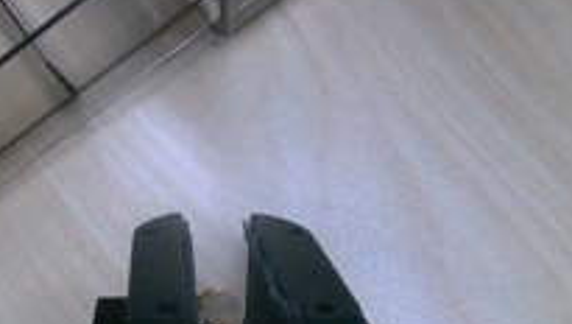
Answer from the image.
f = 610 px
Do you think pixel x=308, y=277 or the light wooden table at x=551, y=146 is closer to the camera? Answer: Pixel x=308, y=277.
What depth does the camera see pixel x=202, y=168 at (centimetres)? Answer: 12.4 centimeters.
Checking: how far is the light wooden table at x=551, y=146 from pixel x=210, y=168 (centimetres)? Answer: 6.6 centimeters.
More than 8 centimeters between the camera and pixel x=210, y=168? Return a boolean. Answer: True
